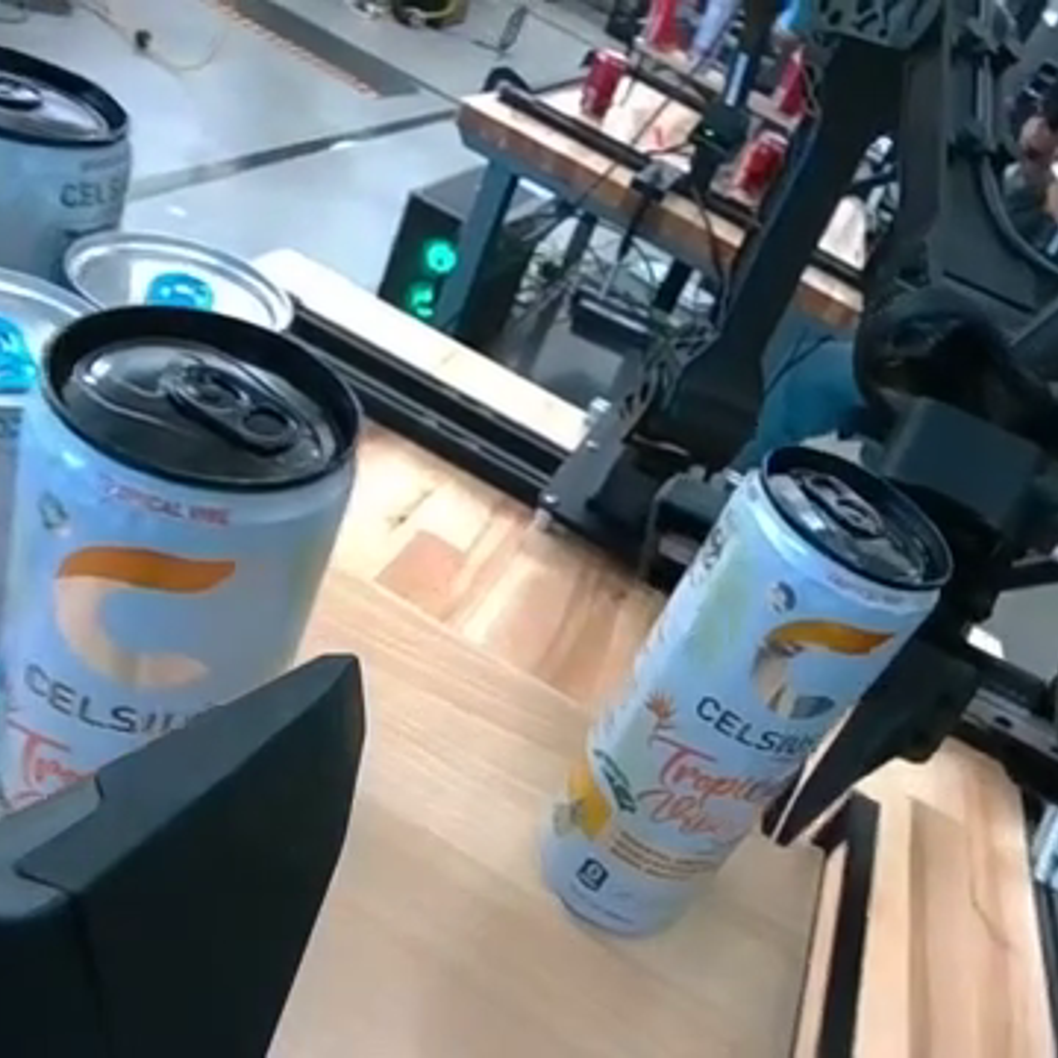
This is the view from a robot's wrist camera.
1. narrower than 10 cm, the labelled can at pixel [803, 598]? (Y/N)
Y.
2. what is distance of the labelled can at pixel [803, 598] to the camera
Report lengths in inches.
9.1 in.
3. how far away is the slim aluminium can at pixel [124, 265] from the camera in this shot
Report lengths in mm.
229 mm.
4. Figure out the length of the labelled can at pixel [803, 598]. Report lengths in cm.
16.4 cm.
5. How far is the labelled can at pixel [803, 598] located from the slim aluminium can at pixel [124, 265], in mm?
183 mm.
